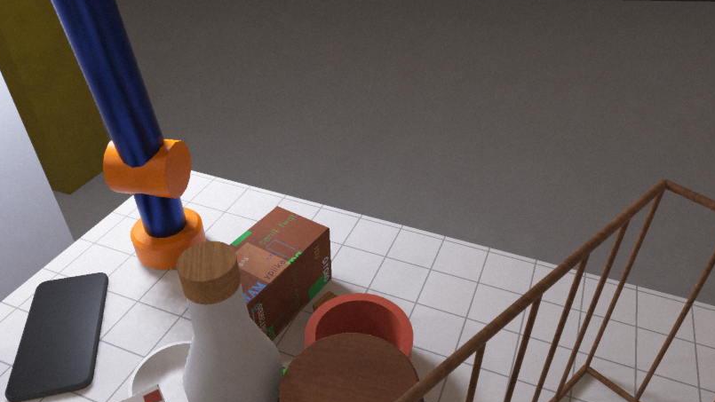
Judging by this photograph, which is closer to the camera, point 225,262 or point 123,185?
point 225,262

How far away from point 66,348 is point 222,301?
316 millimetres

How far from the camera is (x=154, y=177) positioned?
0.53 m

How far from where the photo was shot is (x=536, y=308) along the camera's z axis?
29.8 cm

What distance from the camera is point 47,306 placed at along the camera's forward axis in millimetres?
550

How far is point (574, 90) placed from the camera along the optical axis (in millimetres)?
2381

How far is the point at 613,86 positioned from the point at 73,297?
2.42m

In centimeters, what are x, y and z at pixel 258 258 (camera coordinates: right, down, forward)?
(-9.2, 5.4, 51.1)

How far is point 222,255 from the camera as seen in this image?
0.28m

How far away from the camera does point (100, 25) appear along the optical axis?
1.431ft

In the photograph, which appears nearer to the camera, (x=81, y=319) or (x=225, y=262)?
(x=225, y=262)

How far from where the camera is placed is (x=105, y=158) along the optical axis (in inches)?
21.18

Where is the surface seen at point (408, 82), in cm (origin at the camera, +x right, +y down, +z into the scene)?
(22.7, -53.4, 245.0)

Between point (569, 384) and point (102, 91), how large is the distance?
480 millimetres

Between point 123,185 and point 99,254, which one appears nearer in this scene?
point 123,185

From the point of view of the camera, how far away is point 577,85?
2424 mm

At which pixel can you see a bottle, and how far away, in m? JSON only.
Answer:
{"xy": [226, 347], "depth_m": 0.301}

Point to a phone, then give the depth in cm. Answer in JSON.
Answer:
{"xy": [59, 338], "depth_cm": 51.9}

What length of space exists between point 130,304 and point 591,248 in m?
0.45
